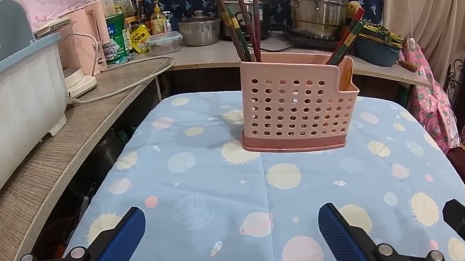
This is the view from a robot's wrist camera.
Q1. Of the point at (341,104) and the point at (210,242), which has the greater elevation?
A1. the point at (341,104)

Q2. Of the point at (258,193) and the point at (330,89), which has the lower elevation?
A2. the point at (258,193)

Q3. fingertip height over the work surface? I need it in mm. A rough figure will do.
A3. 118 millimetres

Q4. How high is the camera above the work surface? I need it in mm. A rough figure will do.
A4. 226 millimetres

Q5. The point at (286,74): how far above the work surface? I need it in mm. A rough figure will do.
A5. 129 millimetres

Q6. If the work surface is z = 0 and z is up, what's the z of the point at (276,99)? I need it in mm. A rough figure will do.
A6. 89 millimetres

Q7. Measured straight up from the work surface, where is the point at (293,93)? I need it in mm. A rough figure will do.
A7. 99 millimetres

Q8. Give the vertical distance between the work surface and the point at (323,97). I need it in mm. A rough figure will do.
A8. 94 millimetres

